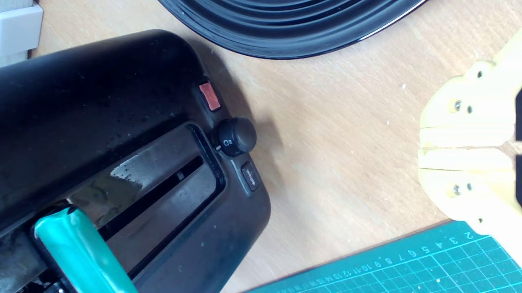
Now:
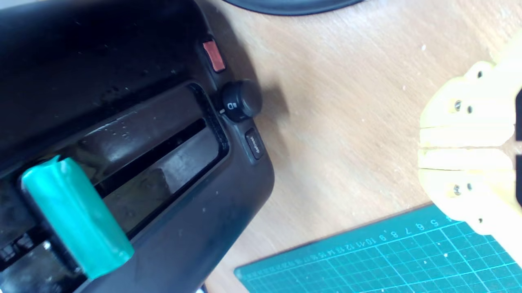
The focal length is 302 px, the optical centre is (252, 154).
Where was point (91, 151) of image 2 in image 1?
[97, 195]
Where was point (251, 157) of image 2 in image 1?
[247, 189]
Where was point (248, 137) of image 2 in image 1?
[244, 170]
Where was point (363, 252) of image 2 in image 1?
[360, 278]
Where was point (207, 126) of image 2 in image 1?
[204, 163]
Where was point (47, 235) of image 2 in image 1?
[57, 277]
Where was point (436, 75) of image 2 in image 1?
[417, 111]
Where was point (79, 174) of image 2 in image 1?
[86, 223]
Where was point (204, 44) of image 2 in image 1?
[200, 86]
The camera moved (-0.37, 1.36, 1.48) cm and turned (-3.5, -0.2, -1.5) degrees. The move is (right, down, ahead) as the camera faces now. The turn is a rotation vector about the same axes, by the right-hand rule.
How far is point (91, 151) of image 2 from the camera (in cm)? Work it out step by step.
Same point in image 1: (97, 195)
Lens distortion: small
Corrected for the turn = (97, 195) rotated by (3.5, 0.2, 1.5) degrees = (98, 172)
Disparity in y = 172 - 151 = 21 px
Pixels from centre = 172 - 154 = 18 px
Depth = (focal length · move down - pixels from centre · move ahead) / disparity = (302 · 1.36 - 18 · 1.48) / 21 = (410.72 - 26.64) / 21 = 384.08 / 21 = 18.3 cm
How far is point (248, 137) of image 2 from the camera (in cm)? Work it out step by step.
Same point in image 1: (244, 170)
Lens distortion: small
Corrected for the turn = (244, 170) rotated by (3.5, 0.2, 1.5) degrees = (245, 151)
Disparity in y = 151 - 137 = 14 px
Pixels from centre = 151 - 154 = -3 px
Depth = (focal length · move down - pixels from centre · move ahead) / disparity = (302 · 1.36 - (-3) · 1.48) / 14 = (410.72 - (-4.44)) / 14 = 415.16 / 14 = 29.7 cm
